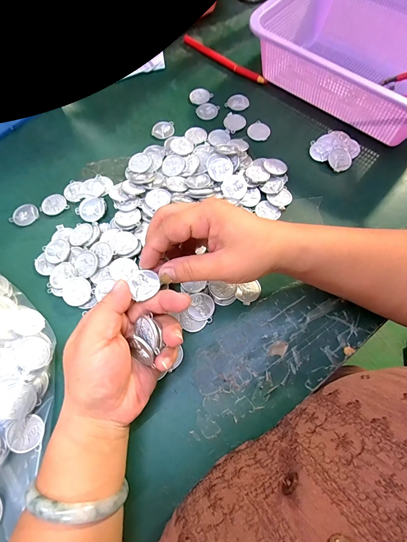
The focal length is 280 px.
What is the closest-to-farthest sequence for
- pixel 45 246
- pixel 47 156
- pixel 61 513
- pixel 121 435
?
1. pixel 61 513
2. pixel 121 435
3. pixel 45 246
4. pixel 47 156

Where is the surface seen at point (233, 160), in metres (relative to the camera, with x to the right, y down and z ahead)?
(0.036, -0.133, 0.342)

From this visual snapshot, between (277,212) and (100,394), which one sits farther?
(277,212)

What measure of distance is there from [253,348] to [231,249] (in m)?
0.114

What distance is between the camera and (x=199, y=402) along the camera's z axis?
0.840ft

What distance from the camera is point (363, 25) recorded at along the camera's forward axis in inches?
16.27

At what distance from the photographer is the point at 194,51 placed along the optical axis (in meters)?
0.449

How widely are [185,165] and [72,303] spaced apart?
0.208m

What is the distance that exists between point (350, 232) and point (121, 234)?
0.227m

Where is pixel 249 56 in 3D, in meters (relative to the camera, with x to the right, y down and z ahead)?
(0.071, -0.330, 0.443)

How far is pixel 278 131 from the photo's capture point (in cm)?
38.2

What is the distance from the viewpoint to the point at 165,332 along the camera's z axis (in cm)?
21.1

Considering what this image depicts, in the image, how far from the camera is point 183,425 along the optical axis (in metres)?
0.249

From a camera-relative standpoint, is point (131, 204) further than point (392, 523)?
Yes

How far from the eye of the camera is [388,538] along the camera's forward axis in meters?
0.131

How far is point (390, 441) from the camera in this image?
16.0 centimetres

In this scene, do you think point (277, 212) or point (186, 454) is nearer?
point (186, 454)

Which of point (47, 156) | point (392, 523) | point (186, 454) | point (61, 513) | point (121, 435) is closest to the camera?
point (392, 523)

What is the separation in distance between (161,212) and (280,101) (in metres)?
0.289

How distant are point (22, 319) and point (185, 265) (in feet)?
0.599

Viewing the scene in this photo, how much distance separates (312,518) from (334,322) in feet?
0.580

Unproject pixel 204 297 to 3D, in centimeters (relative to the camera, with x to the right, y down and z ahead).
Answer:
(0.1, 2.8, 29.1)

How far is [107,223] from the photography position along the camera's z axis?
0.333 meters
